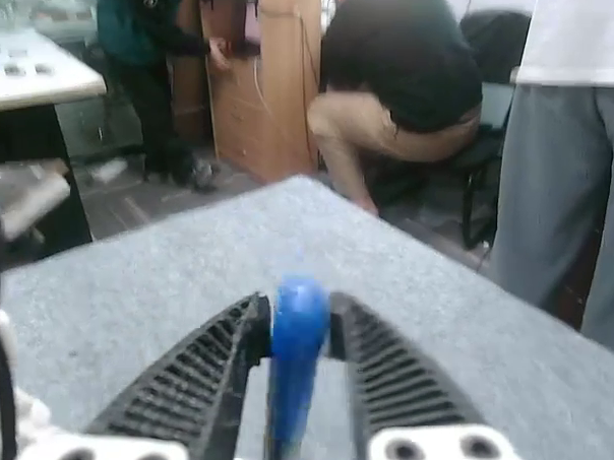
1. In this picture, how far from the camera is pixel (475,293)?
50.8 cm
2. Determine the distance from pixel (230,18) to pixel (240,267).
157.0 cm
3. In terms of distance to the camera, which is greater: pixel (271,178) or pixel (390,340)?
pixel (271,178)
